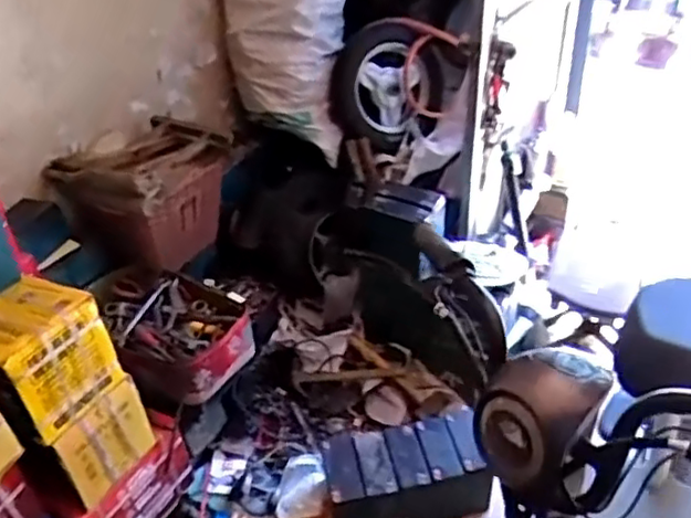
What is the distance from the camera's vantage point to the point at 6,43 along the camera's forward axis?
4.727ft

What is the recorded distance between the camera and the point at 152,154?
6.225 feet

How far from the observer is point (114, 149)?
1.79m

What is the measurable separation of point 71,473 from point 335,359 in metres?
0.85

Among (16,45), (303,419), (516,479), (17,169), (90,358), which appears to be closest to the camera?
(516,479)

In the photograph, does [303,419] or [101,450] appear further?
[303,419]

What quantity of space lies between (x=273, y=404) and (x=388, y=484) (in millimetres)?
463

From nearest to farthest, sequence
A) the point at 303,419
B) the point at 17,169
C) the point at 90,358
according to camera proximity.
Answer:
the point at 90,358 < the point at 17,169 < the point at 303,419

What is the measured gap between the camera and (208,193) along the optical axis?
6.083 ft

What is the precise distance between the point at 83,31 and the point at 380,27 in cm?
94.1

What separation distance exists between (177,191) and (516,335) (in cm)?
105.7

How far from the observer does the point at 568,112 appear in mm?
2502

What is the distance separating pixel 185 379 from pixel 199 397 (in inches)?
2.19

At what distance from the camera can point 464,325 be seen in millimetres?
771

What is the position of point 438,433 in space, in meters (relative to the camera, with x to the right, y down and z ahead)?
(0.223, 0.419, 1.658)

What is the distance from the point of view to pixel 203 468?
1728 millimetres

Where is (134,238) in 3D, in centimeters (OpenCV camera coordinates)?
(-49.7, -5.0, 166.2)

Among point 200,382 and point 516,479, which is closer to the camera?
point 516,479

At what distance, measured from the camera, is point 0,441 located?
3.708ft

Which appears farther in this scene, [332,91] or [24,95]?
[332,91]

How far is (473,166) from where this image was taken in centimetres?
210.3

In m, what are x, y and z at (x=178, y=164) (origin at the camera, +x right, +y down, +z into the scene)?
(-0.422, -0.241, 1.781)

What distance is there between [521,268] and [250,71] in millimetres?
988
